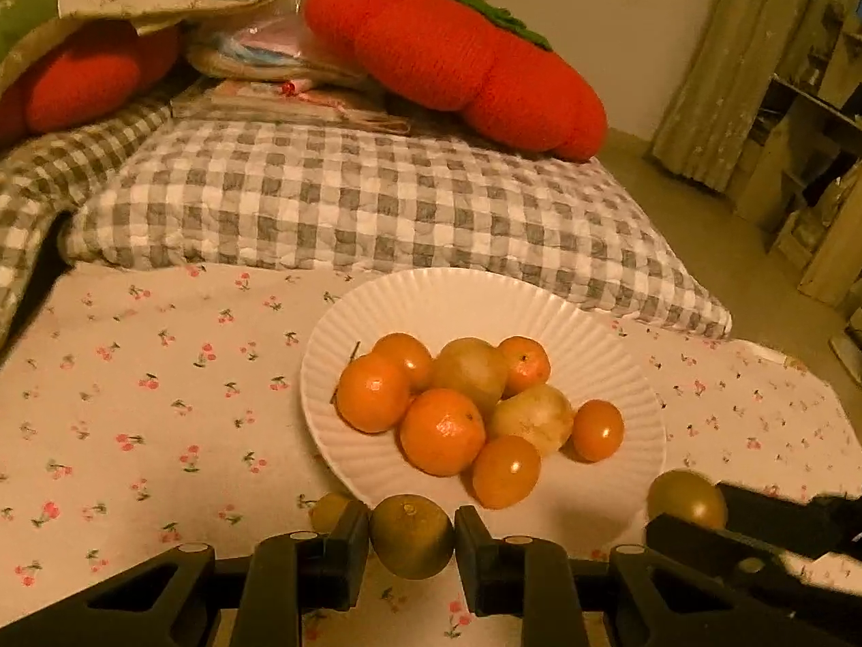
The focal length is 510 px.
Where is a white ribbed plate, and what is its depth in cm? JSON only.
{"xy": [578, 506], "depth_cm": 24.9}
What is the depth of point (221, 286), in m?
0.353
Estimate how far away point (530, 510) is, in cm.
24.8
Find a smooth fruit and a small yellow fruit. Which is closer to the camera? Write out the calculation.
Smooth fruit: pixel (442, 432), depth: about 24.2 cm
Small yellow fruit: pixel (411, 534), depth: about 14.3 cm
Comparison: 14.3 < 24.2
Answer: small yellow fruit
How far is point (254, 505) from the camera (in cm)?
25.2
